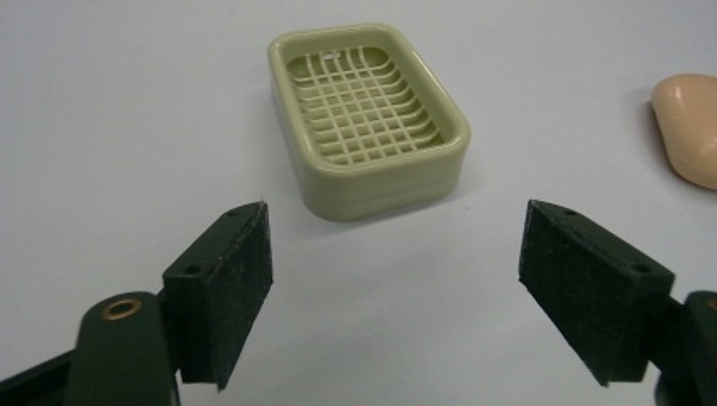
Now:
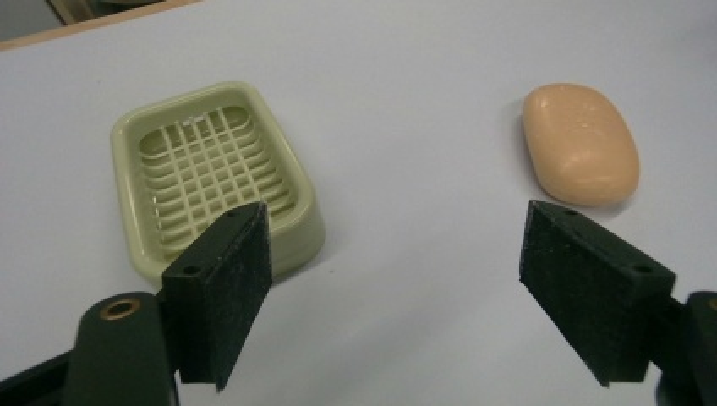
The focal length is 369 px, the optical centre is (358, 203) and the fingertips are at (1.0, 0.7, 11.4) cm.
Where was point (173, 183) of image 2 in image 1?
[320, 105]
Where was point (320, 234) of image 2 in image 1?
[457, 173]
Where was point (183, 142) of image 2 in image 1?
[325, 72]
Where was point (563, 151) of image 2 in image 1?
[707, 133]
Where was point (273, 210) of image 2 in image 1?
[418, 142]
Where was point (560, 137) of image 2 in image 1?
[701, 120]
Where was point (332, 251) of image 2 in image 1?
[467, 191]
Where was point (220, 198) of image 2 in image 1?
[367, 124]
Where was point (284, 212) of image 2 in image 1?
[432, 143]
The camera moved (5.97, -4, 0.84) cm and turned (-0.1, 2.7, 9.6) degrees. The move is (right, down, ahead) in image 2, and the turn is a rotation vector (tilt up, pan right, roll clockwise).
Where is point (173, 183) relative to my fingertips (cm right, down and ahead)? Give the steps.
Match in image 1: (320, 105)
Lens distortion: small
With the camera's turn undone = (320, 105) rotated by (0.1, -2.7, -9.6) degrees = (286, 113)
Disparity in x = 286 - 173 = 113 px
Pixels from centre = 286 - 358 = -72 px
Depth = (focal length * move right - pixels from centre * move ahead) / disparity = (369 * 5.97 - (-72) * 0.84) / 113 = (2202.93 - (-60.48)) / 113 = 2263.41 / 113 = 20.0 cm
Right of the camera = (x - centre x) * depth / focal length = (173 - 358) * 20.0 / 369 = -10.0 cm
Down from the camera = (y - centre y) * depth / focal length = (183 - 203) * 20.0 / 369 = -1.1 cm
Offset = (right, down, depth) - fingertips = (-10.0, -1.1, 20.0) - (1.0, 0.7, 11.4) = (-11.0, -1.8, 8.6) cm
Between the fingers? no
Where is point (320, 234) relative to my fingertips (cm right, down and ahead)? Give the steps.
Match in image 1: (457, 173)
Lens distortion: small
With the camera's turn undone = (457, 173) rotated by (0.1, -2.7, -9.6) degrees = (432, 158)
Disparity in x = 432 - 320 = 112 px
Pixels from centre = 432 - 358 = 74 px
Depth = (focal length * move right - pixels from centre * move ahead) / disparity = (369 * 5.97 - 74 * 0.84) / 112 = (2202.93 - 62.16) / 112 = 2140.77 / 112 = 19.1 cm
Right of the camera = (x - centre x) * depth / focal length = (320 - 358) * 19.1 / 369 = -2.0 cm
Down from the camera = (y - centre y) * depth / focal length = (234 - 203) * 19.1 / 369 = 1.6 cm
Offset = (right, down, depth) - fingertips = (-2.0, 1.6, 19.1) - (1.0, 0.7, 11.4) = (-3.0, 0.9, 7.7) cm
Between the fingers? no
